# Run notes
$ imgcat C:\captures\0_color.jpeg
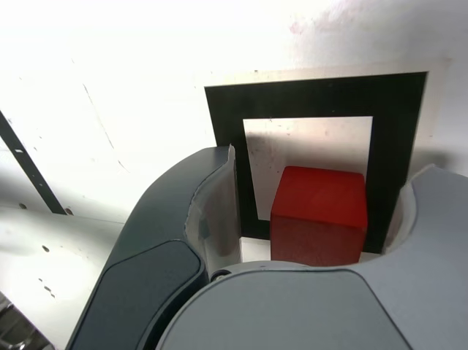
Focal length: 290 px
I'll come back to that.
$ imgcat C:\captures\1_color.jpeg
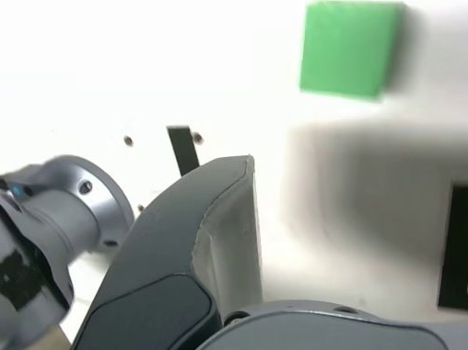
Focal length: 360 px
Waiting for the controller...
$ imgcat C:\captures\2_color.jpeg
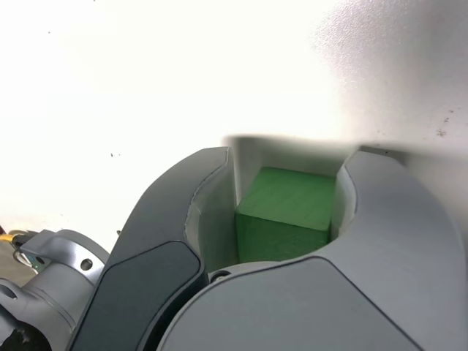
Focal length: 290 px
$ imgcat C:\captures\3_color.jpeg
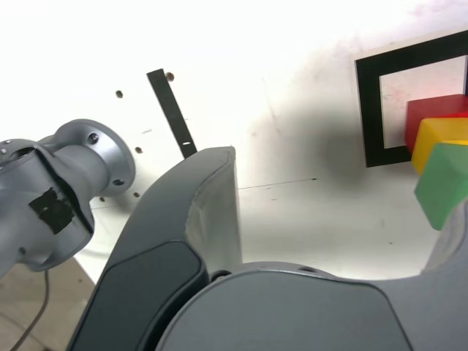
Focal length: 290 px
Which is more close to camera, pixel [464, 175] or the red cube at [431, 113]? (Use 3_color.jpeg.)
Pixel [464, 175]

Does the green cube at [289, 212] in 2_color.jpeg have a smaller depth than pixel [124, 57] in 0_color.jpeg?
Yes

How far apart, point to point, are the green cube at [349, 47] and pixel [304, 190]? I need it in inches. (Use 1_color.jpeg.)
~4.4in

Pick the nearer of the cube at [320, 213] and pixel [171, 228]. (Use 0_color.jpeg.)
Pixel [171, 228]

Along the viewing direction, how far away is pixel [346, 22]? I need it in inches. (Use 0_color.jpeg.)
~4.3in

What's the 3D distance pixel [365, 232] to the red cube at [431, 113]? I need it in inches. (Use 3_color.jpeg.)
~6.2in

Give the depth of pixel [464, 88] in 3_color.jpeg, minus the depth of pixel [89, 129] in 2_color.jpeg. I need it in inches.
1.4in

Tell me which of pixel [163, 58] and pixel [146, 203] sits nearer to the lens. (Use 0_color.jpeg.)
Pixel [146, 203]

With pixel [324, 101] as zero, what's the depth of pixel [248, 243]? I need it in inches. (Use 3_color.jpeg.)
~4.6in

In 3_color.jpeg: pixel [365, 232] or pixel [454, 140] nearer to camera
Pixel [454, 140]

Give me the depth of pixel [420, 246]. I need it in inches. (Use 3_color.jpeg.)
~12.8in

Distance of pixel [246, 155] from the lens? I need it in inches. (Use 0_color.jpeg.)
~6.3in

